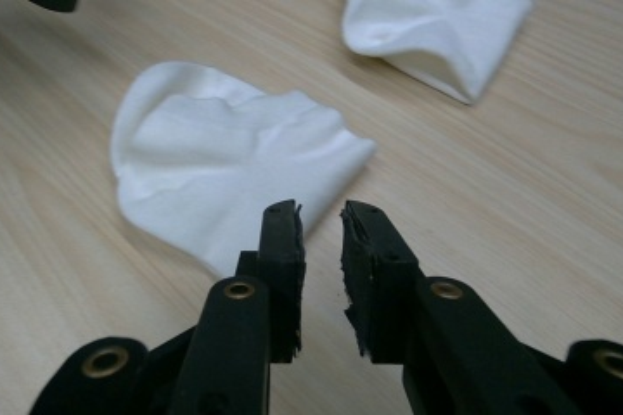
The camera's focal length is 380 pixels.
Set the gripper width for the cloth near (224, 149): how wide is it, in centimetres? It measures about 9.2 centimetres.
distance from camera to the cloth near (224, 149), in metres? Roughly 0.156 metres.
